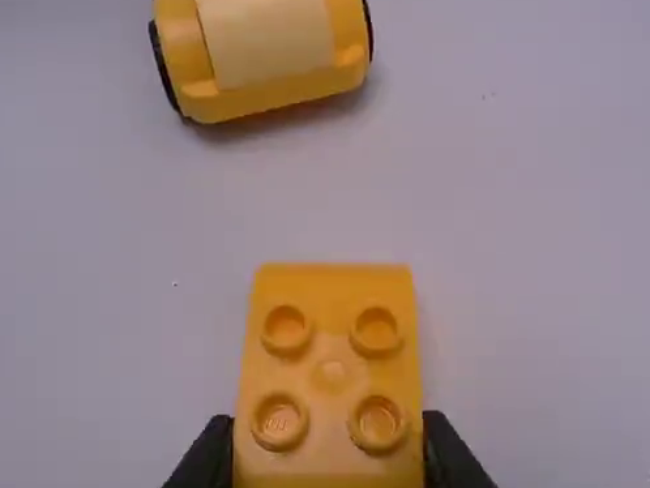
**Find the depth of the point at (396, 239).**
5.1 inches

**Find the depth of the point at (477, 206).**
5.3 inches

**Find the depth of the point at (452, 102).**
6.2 inches

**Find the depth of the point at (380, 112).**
6.2 inches

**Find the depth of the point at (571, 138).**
5.7 inches

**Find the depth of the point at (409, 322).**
3.8 inches

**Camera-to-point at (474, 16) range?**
7.1 inches

